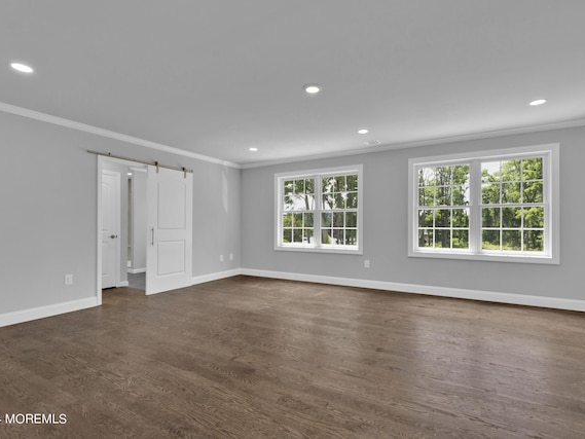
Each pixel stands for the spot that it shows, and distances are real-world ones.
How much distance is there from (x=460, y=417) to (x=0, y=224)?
15.6ft

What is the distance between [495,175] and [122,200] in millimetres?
6484

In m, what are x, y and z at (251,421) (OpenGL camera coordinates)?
(-0.24, -1.19, -1.86)

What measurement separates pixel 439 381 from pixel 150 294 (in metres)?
4.48

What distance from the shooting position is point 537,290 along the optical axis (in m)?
4.43

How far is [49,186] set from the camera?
3.98 meters

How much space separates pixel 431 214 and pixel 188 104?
409 cm

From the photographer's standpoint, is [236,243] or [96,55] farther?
[236,243]

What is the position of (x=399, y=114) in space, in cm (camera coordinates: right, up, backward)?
(133, 131, -392)

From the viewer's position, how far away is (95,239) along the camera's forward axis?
4.45 metres

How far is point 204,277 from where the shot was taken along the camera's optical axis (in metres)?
6.23

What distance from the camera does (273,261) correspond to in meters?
6.80

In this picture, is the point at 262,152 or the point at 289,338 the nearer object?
the point at 289,338

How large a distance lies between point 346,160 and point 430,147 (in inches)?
57.8

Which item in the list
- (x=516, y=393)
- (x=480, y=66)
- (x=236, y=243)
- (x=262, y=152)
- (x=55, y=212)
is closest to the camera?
(x=516, y=393)

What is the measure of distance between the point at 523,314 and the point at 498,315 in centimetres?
35

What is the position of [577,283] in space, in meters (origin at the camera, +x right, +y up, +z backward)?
(3.82, -0.85, -4.21)

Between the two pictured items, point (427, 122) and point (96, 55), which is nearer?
point (96, 55)

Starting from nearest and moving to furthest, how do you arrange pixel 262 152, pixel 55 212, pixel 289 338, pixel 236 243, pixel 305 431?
1. pixel 305 431
2. pixel 289 338
3. pixel 55 212
4. pixel 262 152
5. pixel 236 243

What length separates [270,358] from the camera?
2729 mm

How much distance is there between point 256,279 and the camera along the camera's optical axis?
6.62 m

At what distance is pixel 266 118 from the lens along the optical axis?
4.06 meters

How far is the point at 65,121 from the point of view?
13.5ft
